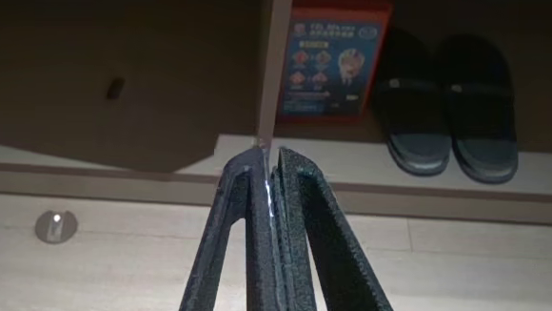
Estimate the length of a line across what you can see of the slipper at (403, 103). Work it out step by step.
Actual size ≈ 9.9 cm
Edge pixels: (374, 110), (441, 95)
Apparent size = √((441 - 374)² + (110 - 95)²) = 69 px
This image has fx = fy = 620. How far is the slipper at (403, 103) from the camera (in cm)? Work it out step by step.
Depth = focal length × actual size / apparent size = 620 × 9.9 / 69 = 89.0 cm
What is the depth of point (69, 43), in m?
0.97
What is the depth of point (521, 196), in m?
0.84
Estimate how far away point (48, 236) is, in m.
0.86
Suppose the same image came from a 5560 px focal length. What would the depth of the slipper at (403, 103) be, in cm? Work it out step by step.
Depth = focal length × actual size / apparent size = 5560 × 9.9 / 69 = 797.7 cm
